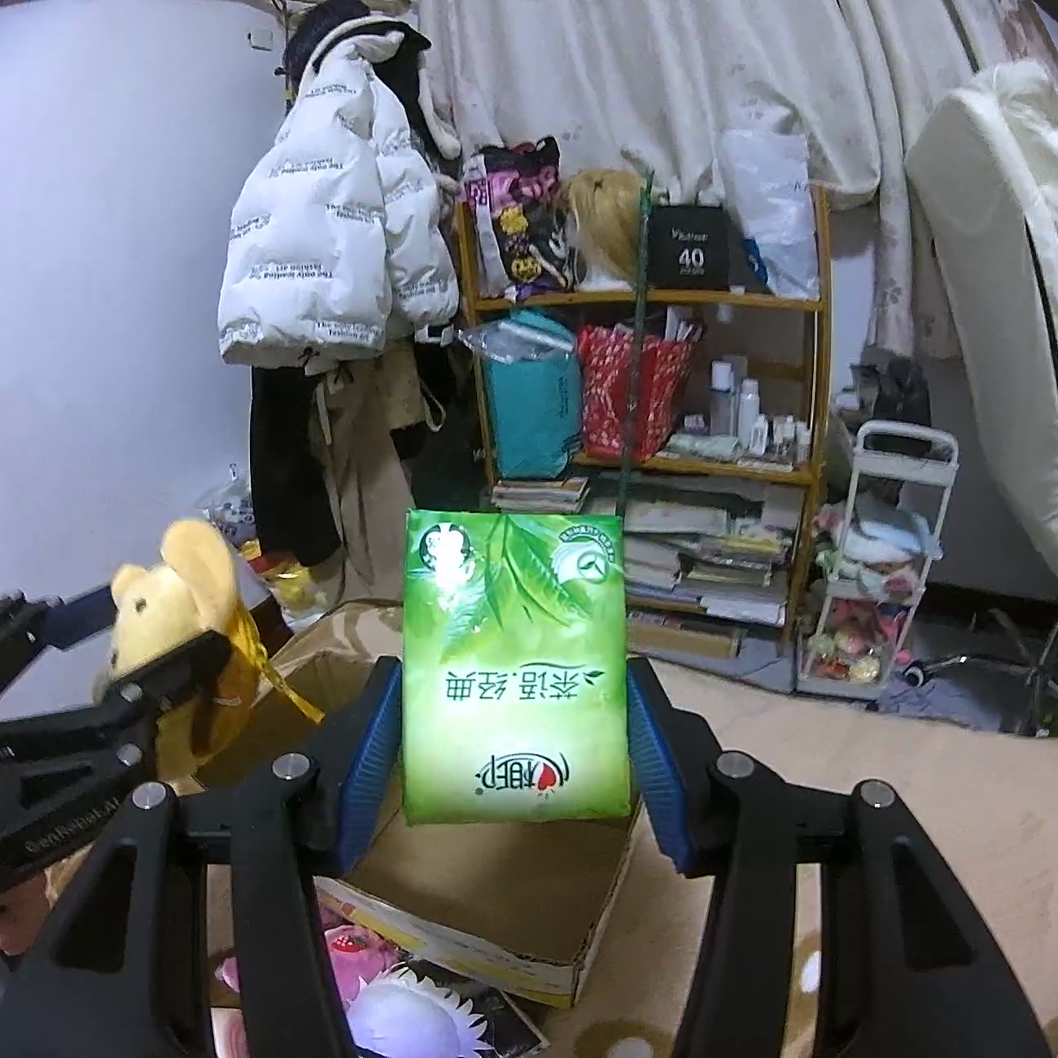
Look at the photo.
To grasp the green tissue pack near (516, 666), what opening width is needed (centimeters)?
about 4.8 centimeters

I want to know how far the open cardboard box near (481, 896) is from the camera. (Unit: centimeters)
about 26.8 centimeters

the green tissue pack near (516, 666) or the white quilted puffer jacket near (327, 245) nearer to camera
the green tissue pack

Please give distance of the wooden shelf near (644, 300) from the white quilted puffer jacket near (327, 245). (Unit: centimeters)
about 54.1 centimeters

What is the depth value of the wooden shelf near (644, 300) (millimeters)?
about 788 millimeters

